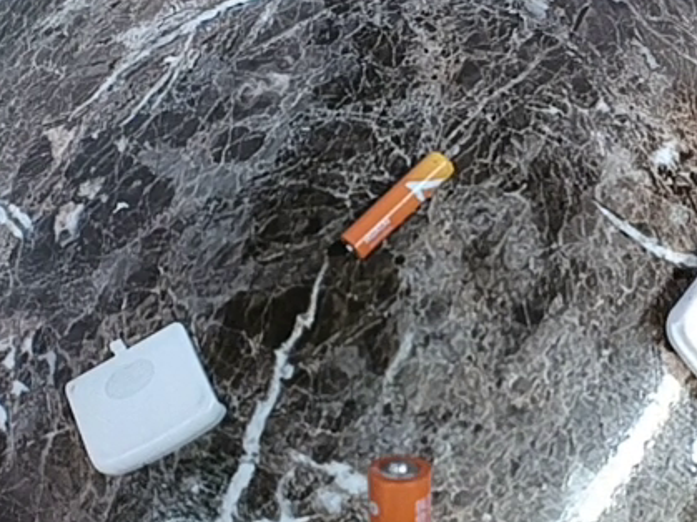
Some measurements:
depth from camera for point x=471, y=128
19.6 centimeters
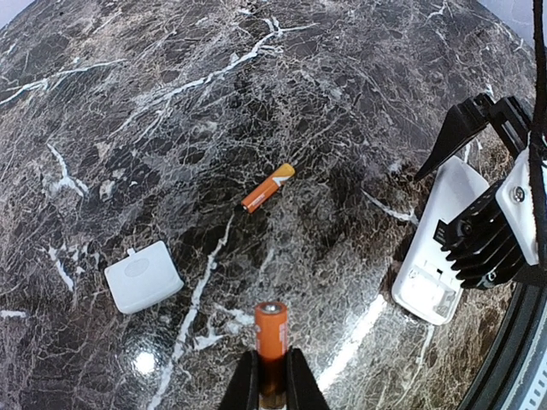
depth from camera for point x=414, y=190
21.6 centimeters
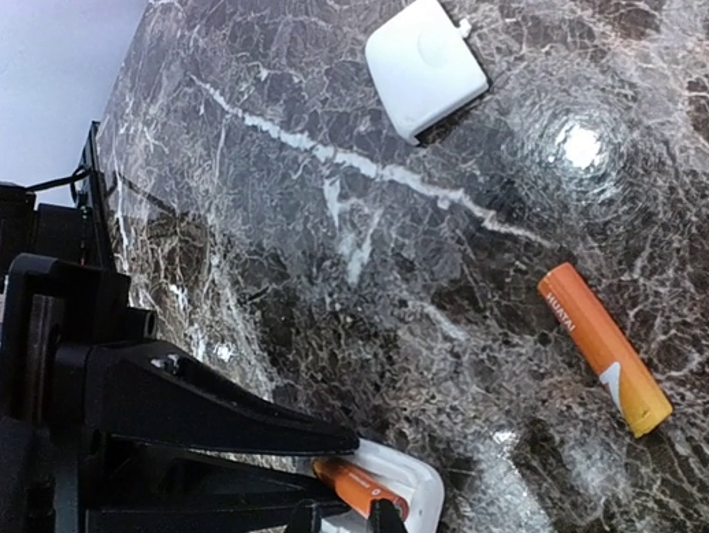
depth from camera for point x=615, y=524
8.9 centimeters
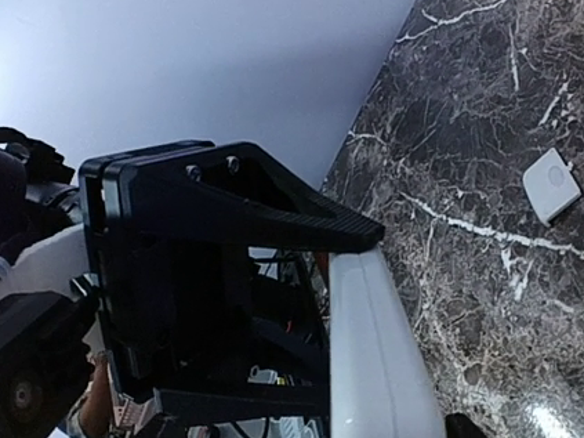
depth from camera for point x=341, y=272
12.2 centimeters
